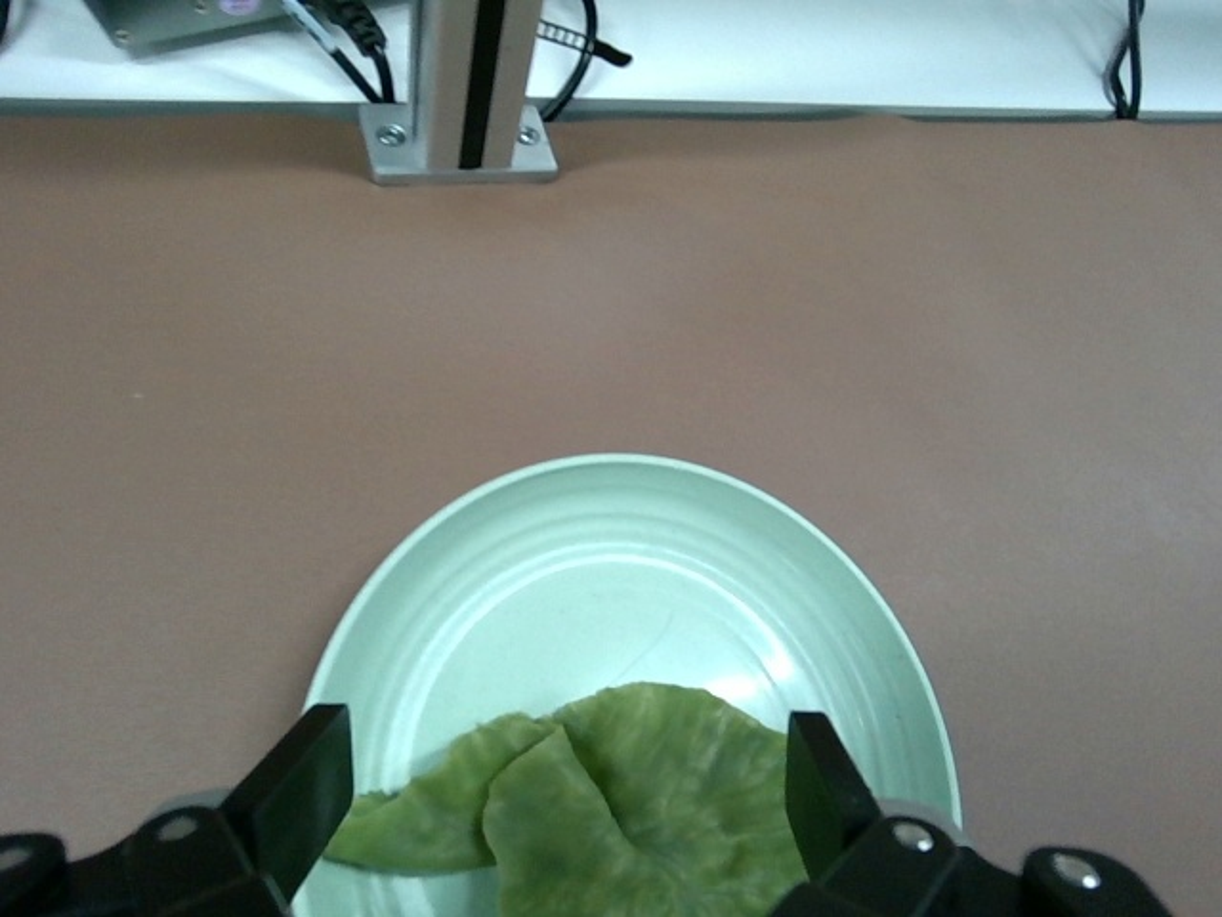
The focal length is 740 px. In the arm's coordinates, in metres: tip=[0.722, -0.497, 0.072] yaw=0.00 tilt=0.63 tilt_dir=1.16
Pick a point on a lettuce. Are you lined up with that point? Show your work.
Lettuce: at (611, 803)
Going straight down, the gripper lands at: (532, 769)
Error right in the picture ≈ 0.025 m
Error up in the picture ≈ -0.009 m
Picture right, in the arm's axes = (cos(yaw), sin(yaw)) = (cos(0.00), sin(0.00)) = (1.000, 0.000)
Picture up, in the arm's axes = (-sin(yaw), cos(yaw)) = (0.000, 1.000)
Move = error right × picture right + error up × picture up = 0.025 × (1.000, 0.000) + (-0.009) × (0.000, 1.000) = (0.025, -0.009) m
New position = tip + move = (0.722, -0.497) + (0.025, -0.009) = (0.747, -0.506) m
Distance to move = √(0.025² + (-0.009)²) = 0.027 m
Lined up (within 0.02 m)? 0.027 ≥ 0.02, so no
